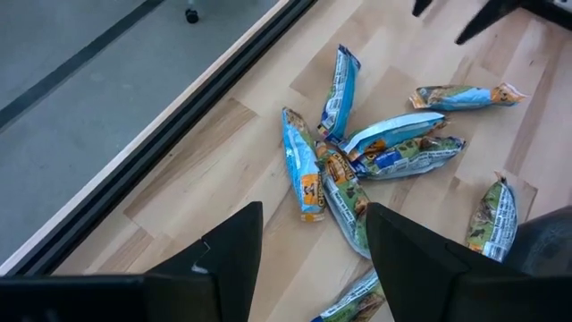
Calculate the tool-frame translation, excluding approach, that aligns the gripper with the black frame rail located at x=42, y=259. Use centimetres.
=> Move 23.2cm to the left and 11.4cm down.
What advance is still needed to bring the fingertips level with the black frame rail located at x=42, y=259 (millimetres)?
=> Around 115mm forward.
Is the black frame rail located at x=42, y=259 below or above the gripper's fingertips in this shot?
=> In the shot, the black frame rail located at x=42, y=259 is below the gripper's fingertips.
